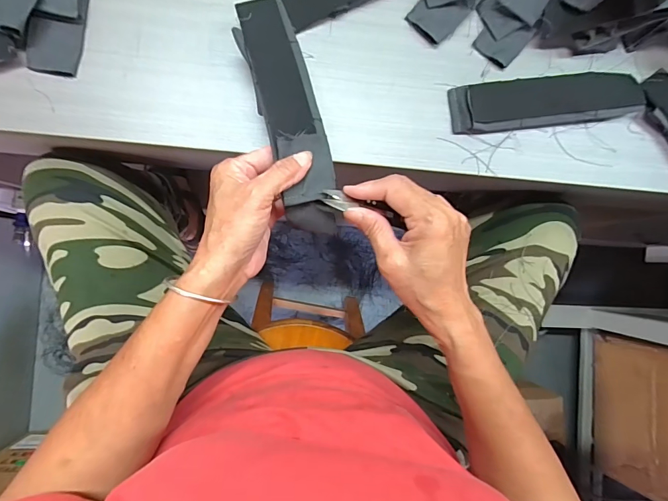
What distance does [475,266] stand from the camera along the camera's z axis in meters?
0.463

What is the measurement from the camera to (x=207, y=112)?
38.1 centimetres

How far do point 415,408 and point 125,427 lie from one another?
0.271 m

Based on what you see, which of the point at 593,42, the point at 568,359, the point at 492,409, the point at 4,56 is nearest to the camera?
the point at 492,409

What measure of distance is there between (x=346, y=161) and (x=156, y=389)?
0.263 meters

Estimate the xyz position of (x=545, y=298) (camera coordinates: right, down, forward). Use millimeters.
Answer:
(238, 55, 439)

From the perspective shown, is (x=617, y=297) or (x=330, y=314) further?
(x=617, y=297)

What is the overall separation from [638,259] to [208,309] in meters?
1.230

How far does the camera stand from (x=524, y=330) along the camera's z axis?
43.8 cm

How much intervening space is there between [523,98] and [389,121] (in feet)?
0.441

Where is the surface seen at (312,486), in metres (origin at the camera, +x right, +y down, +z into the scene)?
(-0.012, 0.134, 0.218)

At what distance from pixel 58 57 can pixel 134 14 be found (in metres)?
0.081

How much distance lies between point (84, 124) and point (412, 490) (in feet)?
1.341

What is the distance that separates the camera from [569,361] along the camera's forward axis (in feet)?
3.614

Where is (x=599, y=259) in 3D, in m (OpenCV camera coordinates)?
(0.810, 0.029, 1.189)

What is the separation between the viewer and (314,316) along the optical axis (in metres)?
1.091

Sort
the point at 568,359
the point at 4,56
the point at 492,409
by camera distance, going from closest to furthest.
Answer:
the point at 492,409, the point at 4,56, the point at 568,359

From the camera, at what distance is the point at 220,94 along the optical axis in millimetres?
382

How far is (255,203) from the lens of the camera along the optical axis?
279 millimetres

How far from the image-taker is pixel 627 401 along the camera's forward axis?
3.135 feet

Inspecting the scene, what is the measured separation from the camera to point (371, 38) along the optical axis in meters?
0.398

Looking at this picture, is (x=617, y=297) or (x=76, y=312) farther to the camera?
(x=617, y=297)

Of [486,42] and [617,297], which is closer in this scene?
[486,42]
